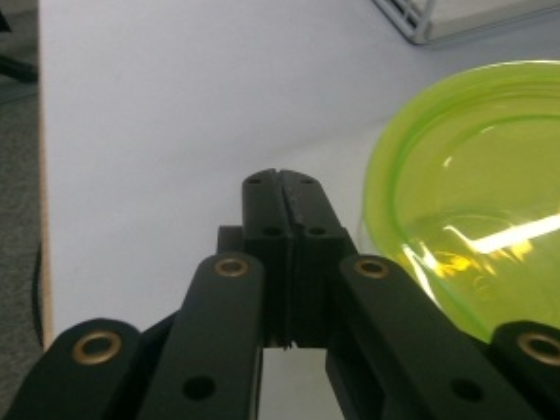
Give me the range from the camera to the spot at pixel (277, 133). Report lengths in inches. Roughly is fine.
8 inches
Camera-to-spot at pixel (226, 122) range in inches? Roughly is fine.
8 inches
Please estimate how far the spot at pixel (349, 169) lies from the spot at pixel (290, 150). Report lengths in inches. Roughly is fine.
1 inch
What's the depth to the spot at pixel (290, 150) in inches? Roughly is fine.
8 inches
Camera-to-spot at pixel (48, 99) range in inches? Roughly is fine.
9 inches
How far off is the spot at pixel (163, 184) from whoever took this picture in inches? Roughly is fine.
7 inches
